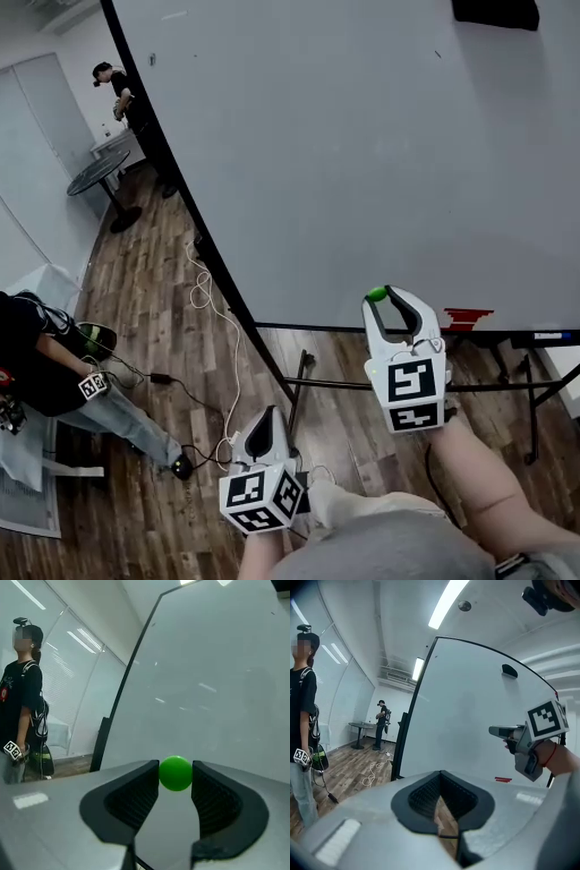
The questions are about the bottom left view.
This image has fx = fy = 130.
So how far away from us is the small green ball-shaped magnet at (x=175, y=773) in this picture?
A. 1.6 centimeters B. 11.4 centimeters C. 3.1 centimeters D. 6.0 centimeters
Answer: B.
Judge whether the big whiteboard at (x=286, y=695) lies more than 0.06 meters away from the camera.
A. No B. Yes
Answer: B.
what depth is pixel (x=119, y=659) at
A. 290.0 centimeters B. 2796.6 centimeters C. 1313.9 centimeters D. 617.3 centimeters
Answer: A.
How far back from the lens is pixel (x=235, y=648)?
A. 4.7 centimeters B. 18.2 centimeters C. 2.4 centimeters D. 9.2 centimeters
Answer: B.
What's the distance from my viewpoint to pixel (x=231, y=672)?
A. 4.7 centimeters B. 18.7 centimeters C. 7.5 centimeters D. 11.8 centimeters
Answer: B.
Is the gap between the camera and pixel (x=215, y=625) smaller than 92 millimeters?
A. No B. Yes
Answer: A.
